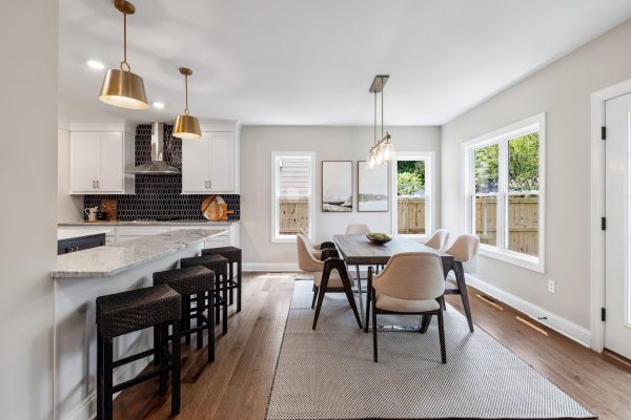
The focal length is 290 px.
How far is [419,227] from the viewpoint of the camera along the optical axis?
5.25 m

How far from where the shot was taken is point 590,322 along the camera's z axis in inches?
95.8

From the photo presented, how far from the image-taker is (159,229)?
4.37m

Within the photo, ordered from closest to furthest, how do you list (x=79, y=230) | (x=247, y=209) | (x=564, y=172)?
(x=564, y=172) → (x=79, y=230) → (x=247, y=209)

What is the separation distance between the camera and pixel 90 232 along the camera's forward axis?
363cm

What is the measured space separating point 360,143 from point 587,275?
11.6 ft

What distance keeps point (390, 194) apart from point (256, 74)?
10.3 ft

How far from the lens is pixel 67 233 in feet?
11.2

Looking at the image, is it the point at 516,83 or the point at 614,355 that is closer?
the point at 614,355

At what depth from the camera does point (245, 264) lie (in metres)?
5.05

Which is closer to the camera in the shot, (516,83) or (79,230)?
(516,83)

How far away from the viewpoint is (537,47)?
2.54 m

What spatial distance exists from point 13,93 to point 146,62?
184 centimetres

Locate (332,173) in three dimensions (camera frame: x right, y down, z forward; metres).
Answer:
(0.31, -0.65, 5.11)

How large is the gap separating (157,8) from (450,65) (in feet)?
8.62

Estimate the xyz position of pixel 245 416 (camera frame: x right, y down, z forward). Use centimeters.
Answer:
(-41, 120, 166)

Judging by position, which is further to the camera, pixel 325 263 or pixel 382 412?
pixel 325 263

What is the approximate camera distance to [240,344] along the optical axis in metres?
2.50

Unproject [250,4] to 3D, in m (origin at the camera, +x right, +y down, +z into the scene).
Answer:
(-0.45, -1.45, 2.01)

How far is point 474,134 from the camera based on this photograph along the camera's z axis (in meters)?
4.16

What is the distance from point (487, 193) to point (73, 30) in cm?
483

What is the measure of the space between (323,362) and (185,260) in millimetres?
1522

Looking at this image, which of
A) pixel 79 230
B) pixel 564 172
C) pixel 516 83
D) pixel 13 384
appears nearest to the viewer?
pixel 13 384
